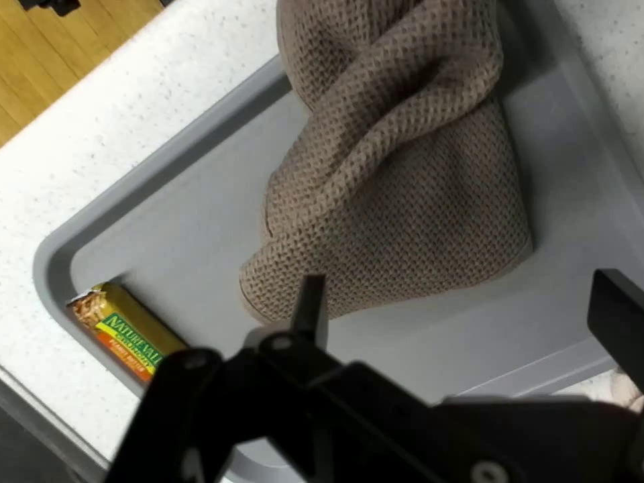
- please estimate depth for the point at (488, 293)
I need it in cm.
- 34.2 cm
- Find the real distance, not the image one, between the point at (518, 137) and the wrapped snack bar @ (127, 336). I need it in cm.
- 31.5 cm
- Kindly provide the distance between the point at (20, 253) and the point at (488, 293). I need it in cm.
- 36.2 cm
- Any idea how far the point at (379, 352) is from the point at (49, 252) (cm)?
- 25.8 cm
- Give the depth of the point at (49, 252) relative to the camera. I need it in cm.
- 38.1 cm
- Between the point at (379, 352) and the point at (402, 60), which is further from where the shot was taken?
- The point at (379, 352)
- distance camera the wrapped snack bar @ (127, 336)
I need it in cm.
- 38.8 cm
